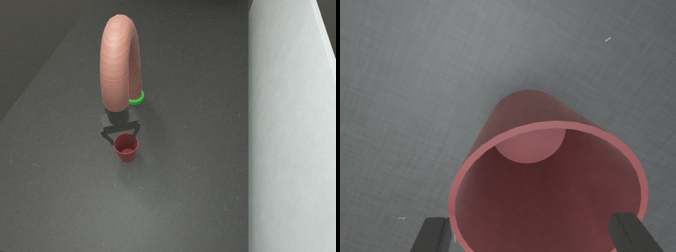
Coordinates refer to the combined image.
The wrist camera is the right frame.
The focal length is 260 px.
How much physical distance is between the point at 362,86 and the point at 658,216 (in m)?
0.27

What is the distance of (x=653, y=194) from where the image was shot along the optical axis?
22.3cm

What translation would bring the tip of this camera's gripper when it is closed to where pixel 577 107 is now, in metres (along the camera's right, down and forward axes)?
(0.042, -0.053, 0.085)

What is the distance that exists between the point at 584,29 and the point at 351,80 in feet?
0.52

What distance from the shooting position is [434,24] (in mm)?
164

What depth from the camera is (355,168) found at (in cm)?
20.4

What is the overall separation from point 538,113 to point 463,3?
9.5 cm

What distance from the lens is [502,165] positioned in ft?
0.62

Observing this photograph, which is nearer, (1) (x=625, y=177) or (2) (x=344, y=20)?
(1) (x=625, y=177)

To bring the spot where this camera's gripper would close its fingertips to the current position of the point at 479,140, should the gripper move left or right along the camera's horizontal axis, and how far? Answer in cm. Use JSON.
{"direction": "left", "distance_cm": 2.1}

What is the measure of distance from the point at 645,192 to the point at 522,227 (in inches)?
2.85

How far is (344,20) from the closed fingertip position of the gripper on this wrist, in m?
0.16

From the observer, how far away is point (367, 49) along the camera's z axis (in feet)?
0.55

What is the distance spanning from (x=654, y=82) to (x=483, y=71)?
121 millimetres

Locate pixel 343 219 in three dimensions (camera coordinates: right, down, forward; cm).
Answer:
(-14.3, 8.1, 22.4)

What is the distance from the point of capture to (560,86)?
18.2 cm

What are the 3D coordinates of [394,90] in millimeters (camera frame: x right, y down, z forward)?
(-79, -25, 180)

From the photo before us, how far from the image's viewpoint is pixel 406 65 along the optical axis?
0.17 meters

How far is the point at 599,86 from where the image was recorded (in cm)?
18.3

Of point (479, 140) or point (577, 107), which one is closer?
point (479, 140)

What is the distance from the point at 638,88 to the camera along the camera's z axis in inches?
7.27

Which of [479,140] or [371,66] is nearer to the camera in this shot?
[479,140]

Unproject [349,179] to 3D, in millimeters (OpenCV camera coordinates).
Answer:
(-128, 43, 208)

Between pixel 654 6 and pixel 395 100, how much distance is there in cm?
18.2
